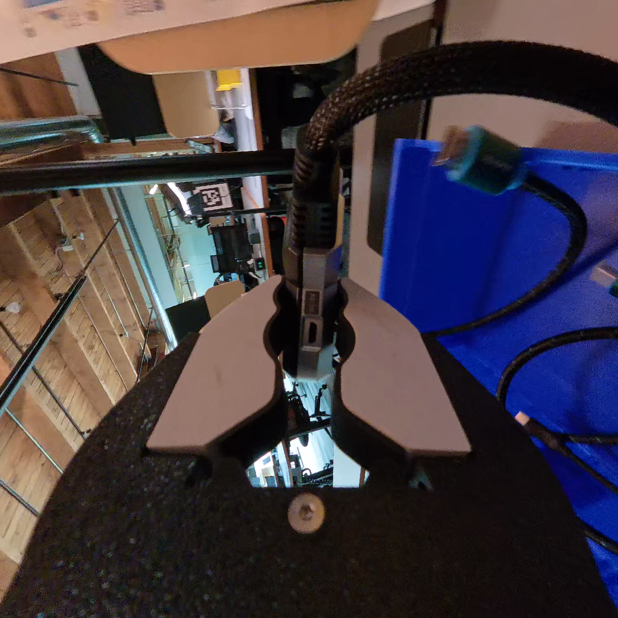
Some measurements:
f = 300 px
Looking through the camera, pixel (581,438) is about 21.0 cm away.
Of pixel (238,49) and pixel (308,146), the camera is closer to pixel (308,146).
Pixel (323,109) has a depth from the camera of 7.2 cm.
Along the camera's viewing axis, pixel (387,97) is 6.5 cm out.
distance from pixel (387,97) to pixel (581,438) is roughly 26.4 cm
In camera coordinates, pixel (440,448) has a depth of 6.3 cm.
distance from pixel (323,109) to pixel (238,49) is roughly 23.0 cm
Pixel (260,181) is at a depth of 144.3 cm.
